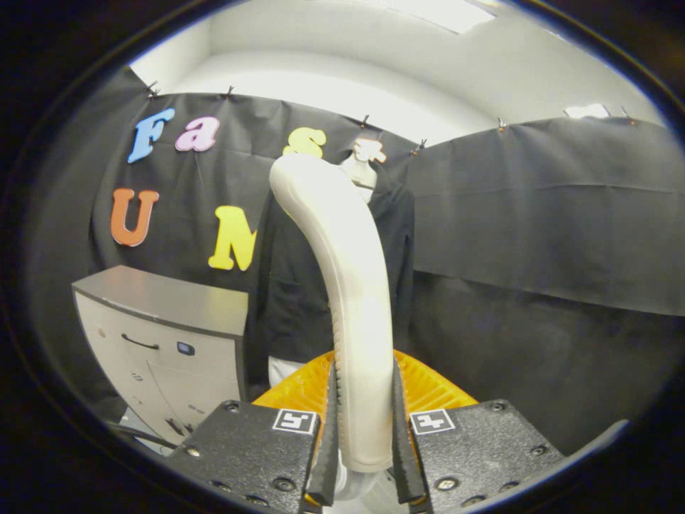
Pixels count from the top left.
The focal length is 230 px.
The photo places pixel 520,377 at a depth of 46.1 cm.
The estimated distance from pixel 421,353 to pixel 520,377 is 44.4 cm.
The camera is separated from pixel 421,353 by 83.7 cm.
Taking depth into account, pixel 445,235 and pixel 432,330 are 45.0 cm apart.
Looking through the camera, pixel 445,235 is about 86.3 cm away.
From the lens, pixel 479,392 is about 55.7 cm away.
